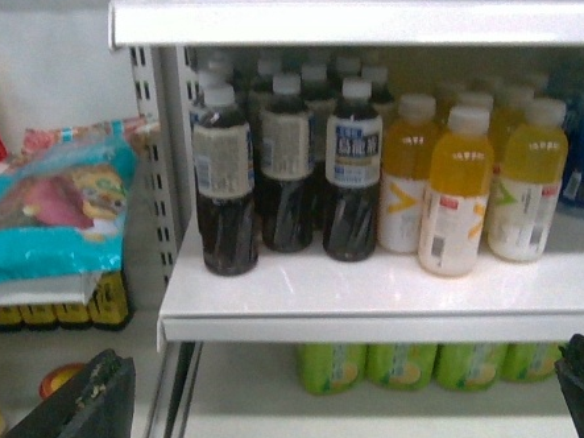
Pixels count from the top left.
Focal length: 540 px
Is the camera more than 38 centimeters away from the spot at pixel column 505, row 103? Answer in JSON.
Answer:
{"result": true}
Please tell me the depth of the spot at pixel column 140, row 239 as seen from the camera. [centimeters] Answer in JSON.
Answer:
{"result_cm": 91.3}
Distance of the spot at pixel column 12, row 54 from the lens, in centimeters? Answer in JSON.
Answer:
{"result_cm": 75.7}
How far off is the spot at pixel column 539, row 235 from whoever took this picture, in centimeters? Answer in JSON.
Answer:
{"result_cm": 60.9}
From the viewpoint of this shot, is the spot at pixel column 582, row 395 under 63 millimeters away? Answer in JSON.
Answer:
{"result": false}
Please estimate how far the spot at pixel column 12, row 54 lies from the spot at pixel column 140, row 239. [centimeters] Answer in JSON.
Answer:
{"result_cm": 33.6}
